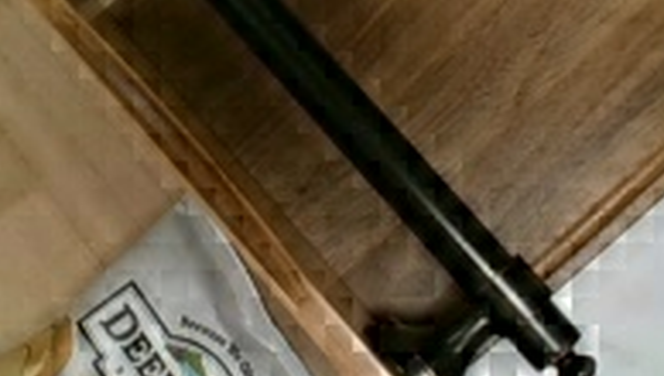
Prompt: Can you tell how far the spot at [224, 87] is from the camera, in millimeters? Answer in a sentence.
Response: From the lens, the spot at [224, 87] is about 459 mm away.

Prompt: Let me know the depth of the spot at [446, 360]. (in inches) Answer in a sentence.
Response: From the viewpoint of this photo, the spot at [446, 360] is 14.4 in away.

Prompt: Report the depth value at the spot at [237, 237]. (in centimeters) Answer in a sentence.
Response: The z-distance from the camera to the spot at [237, 237] is 36.1 cm.

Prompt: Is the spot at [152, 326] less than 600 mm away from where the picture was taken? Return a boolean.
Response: True

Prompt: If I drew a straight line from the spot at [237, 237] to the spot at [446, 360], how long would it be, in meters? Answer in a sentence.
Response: distance from the spot at [237, 237] to the spot at [446, 360] is roughly 0.083 m

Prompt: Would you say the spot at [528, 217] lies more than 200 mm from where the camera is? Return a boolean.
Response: True

